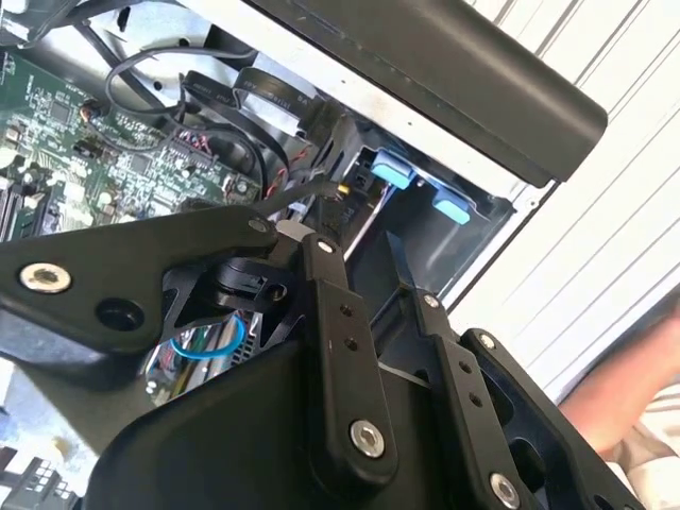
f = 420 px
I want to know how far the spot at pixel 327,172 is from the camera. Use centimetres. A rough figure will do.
20cm

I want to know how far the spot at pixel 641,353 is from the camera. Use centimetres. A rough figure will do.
55cm

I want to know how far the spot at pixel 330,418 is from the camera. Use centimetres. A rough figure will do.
6cm

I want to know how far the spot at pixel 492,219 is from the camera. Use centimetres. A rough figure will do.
18cm

